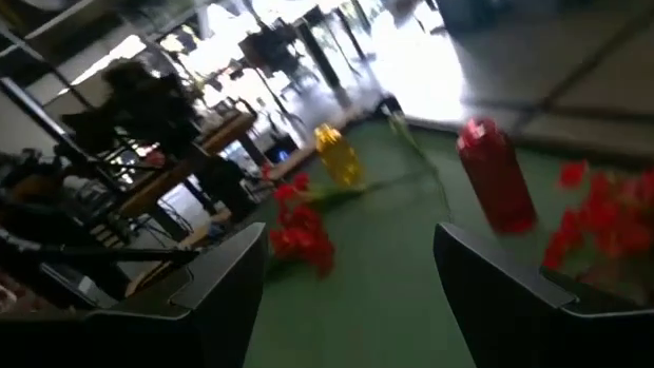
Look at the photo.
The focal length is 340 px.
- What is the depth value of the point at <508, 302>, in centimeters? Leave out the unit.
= 7.2
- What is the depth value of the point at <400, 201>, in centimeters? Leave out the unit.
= 51.2
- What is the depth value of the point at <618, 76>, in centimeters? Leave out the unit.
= 175.9
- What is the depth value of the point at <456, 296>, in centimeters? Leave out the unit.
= 9.3
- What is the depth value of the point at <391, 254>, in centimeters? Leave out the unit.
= 43.7
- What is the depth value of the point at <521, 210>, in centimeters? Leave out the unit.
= 34.8
